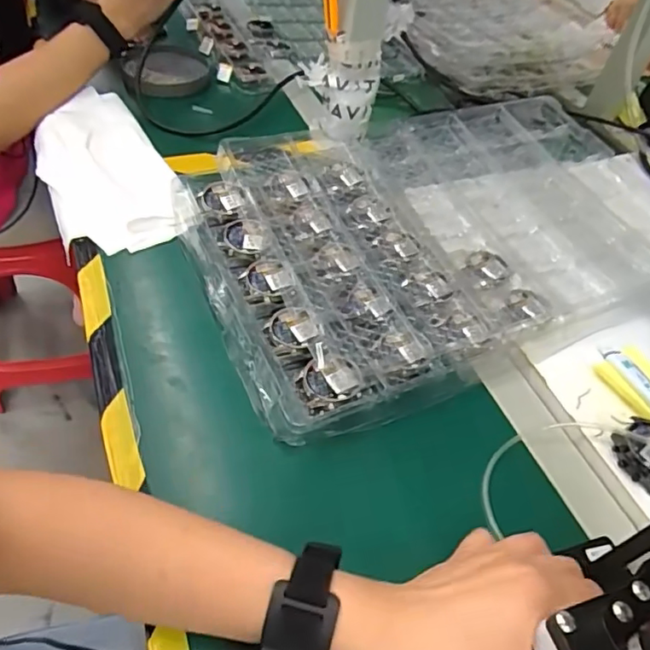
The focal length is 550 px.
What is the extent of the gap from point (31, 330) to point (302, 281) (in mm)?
1117

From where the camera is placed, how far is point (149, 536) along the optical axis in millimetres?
288

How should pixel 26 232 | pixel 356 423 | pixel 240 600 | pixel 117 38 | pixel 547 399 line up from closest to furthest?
pixel 240 600 → pixel 356 423 → pixel 547 399 → pixel 117 38 → pixel 26 232

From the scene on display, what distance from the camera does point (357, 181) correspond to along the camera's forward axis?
59.1 cm

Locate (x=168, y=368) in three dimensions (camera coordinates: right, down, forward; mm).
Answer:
(-128, 35, 447)

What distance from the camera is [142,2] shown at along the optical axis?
25.91 inches

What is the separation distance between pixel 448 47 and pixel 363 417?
59.7 centimetres

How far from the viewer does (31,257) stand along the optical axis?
3.082 feet

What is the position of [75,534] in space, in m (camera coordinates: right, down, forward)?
(-0.128, 0.107, 0.281)

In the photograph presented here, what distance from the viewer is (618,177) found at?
0.638m

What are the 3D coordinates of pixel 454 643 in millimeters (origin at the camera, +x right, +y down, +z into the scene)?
(63, 155, 267)

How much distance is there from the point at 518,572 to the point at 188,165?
52.7cm

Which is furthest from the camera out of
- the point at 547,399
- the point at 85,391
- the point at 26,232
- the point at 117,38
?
the point at 85,391

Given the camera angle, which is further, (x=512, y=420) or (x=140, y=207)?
(x=140, y=207)

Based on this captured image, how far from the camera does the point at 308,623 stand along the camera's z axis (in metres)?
0.275

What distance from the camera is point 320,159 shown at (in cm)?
60.5

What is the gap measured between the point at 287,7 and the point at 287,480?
34.79 inches

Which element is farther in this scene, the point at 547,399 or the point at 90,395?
the point at 90,395

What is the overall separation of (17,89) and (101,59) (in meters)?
0.106

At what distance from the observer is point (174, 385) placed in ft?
1.446

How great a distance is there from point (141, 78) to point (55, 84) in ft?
0.347

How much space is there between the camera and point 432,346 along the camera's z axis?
456mm

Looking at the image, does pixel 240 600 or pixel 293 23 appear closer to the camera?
pixel 240 600
